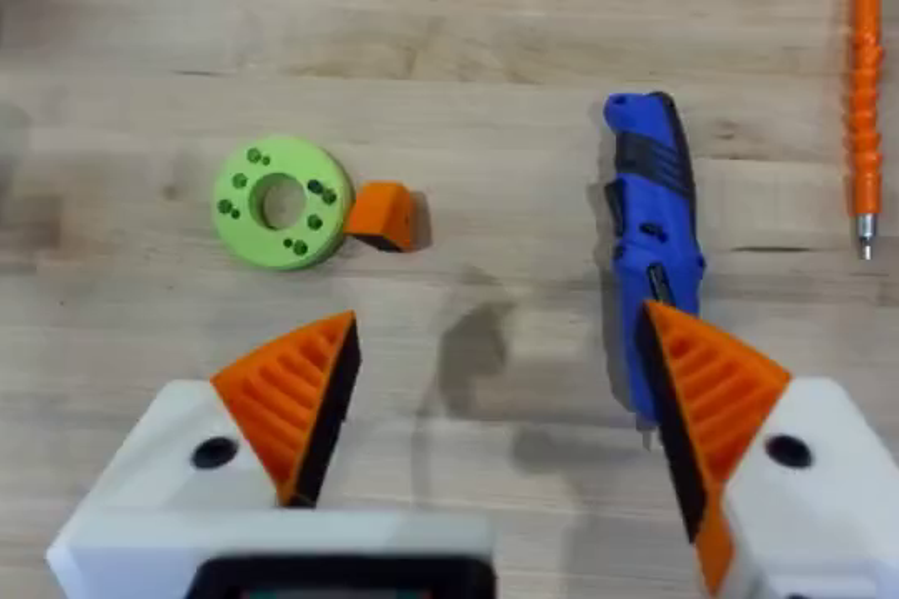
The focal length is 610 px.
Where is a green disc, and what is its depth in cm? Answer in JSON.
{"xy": [285, 248], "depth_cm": 39.5}
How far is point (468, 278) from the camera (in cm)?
40.8
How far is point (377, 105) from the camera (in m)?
0.417
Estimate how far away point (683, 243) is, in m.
0.363
